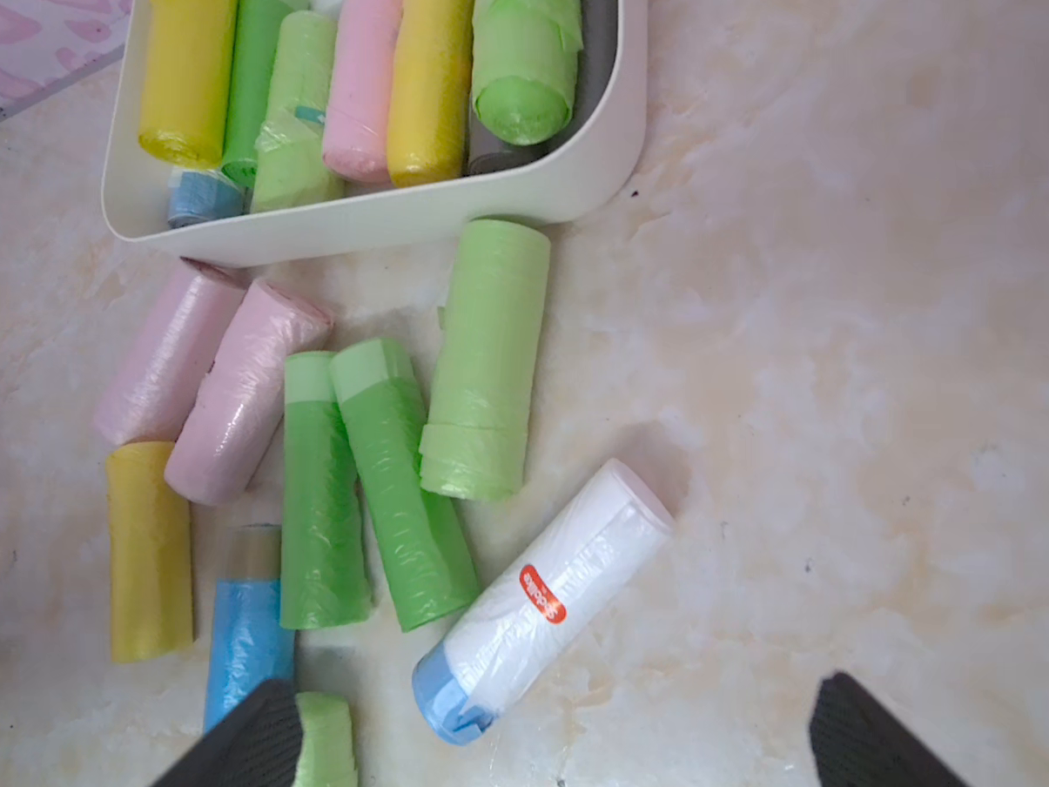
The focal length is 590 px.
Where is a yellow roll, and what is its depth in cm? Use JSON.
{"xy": [147, 508], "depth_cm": 38.5}
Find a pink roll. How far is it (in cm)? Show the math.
Position in the image: (147, 400)
Opposite edges: (126, 443), (214, 267)
Size in pixels = √((214 − 126)² + (443 − 267)²) = 197 px
Real size ≈ 12.6 cm
Distance from the camera = focal length × real size / size in pixels = 590 × 12.6 / 197 = 37.7 cm
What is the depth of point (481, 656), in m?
0.272
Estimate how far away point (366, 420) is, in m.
0.319
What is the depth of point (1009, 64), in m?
0.266
